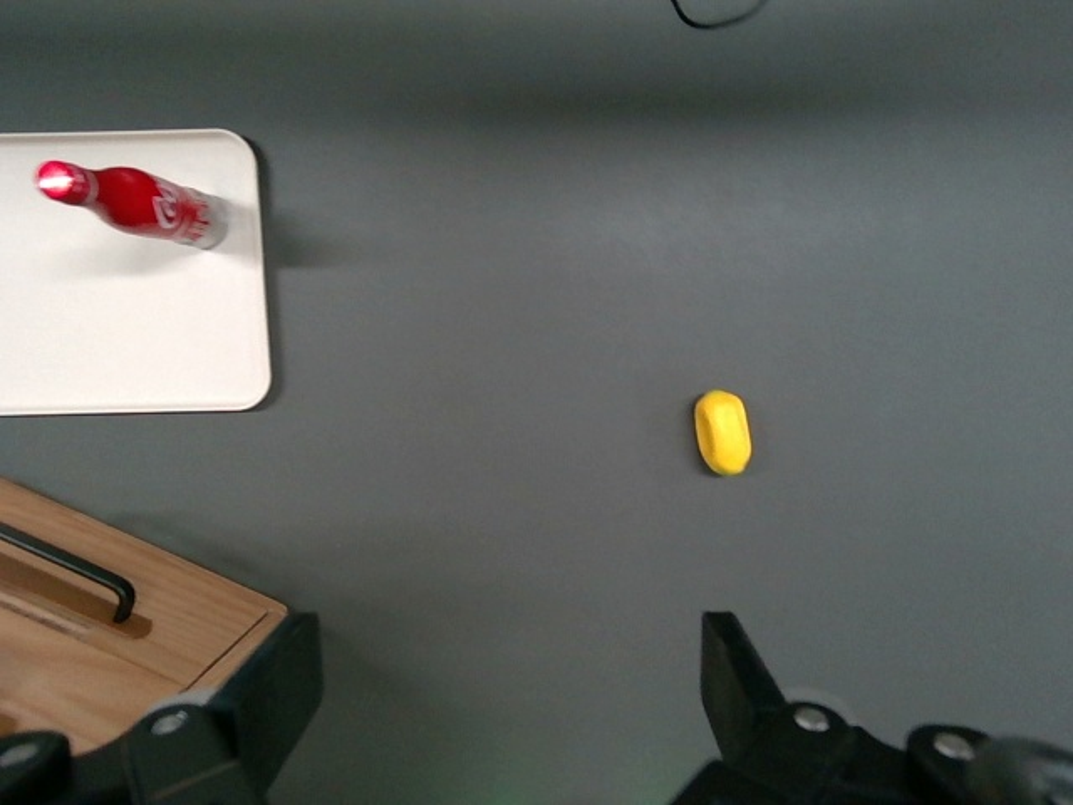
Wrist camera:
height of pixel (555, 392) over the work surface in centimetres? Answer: 0.0
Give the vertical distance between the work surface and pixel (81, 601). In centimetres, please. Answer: 12.8
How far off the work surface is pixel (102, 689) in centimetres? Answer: 19.2
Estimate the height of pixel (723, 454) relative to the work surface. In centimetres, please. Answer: 4.0
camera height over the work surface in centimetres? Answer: 63.1
